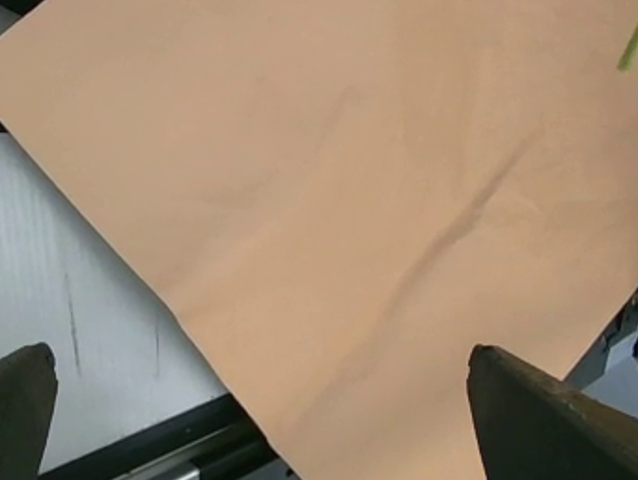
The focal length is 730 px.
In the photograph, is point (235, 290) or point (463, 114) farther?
point (463, 114)

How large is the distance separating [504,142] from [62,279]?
11.93 inches

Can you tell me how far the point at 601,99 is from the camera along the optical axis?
1.813ft

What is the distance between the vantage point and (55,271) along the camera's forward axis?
289 mm

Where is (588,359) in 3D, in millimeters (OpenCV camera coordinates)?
(249, 111, 702)

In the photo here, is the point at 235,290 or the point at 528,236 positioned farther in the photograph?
the point at 528,236

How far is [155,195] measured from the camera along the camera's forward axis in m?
0.298

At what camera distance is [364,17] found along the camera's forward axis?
35.7 cm

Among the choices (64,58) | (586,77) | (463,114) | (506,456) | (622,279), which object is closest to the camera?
(506,456)

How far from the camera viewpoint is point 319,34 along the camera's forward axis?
0.339 metres

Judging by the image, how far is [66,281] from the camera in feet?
0.965

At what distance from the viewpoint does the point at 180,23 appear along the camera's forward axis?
0.935 ft

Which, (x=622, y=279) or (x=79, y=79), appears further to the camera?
(x=622, y=279)

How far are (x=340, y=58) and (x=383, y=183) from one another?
3.24 inches

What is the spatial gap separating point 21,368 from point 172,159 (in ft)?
0.592

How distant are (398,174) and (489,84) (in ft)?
0.288

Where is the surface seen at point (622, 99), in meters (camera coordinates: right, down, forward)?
(0.225, -0.104, 0.575)

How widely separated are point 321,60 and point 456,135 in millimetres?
130

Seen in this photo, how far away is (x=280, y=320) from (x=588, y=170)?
310mm

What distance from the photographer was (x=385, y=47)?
0.375m

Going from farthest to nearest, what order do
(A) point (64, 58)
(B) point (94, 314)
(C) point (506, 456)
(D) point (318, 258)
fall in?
(D) point (318, 258)
(B) point (94, 314)
(A) point (64, 58)
(C) point (506, 456)

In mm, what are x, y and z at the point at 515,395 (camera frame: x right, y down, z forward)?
(32, 26, 124)

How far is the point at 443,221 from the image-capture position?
18.32 inches
